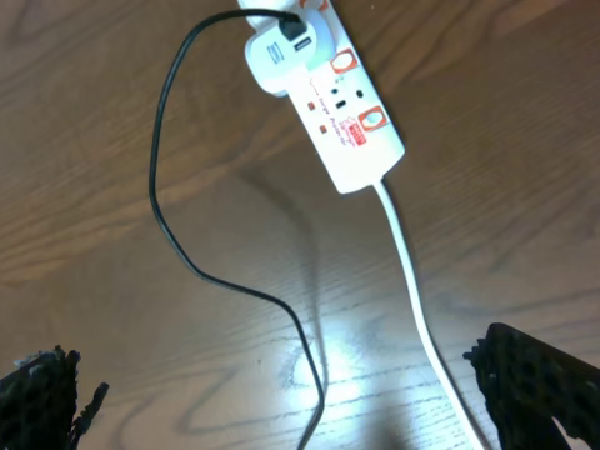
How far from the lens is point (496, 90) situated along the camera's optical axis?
1.163 feet

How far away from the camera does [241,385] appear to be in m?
0.427

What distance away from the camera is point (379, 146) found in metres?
0.348

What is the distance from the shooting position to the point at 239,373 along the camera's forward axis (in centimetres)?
42.5

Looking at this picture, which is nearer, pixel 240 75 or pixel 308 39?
pixel 308 39

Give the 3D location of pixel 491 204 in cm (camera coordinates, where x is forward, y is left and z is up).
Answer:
(36.7, -16.5, 1.8)

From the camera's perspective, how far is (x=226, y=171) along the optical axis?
0.396 metres

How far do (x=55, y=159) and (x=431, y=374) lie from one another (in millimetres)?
449

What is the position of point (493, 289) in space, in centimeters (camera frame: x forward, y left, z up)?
(37.6, -17.0, -5.7)

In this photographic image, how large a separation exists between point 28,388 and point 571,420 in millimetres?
97

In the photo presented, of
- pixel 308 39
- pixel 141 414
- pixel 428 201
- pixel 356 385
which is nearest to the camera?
pixel 308 39

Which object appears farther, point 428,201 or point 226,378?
point 226,378

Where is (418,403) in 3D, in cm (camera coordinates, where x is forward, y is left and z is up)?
(40.0, -11.2, -17.1)

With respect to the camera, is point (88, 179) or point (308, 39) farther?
point (88, 179)

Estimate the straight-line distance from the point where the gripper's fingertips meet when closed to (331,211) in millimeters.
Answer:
298

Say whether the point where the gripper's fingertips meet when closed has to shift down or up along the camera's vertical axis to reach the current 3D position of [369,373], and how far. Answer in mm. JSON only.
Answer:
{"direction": "down", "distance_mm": 110}

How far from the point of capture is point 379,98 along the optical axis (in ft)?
1.205

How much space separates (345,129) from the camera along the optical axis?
0.351 metres

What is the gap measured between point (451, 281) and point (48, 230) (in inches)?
16.98

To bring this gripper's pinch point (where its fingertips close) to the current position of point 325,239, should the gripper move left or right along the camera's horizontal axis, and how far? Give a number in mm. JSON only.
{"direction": "right", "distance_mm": 33}

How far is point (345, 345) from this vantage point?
403mm

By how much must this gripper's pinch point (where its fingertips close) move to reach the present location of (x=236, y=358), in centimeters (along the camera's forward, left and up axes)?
(32.9, 5.8, -10.6)

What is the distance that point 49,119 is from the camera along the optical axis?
16.50 inches

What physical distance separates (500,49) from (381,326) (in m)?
0.262

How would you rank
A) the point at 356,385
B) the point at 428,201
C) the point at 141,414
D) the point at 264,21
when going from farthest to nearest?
the point at 141,414
the point at 356,385
the point at 428,201
the point at 264,21

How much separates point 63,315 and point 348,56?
418mm
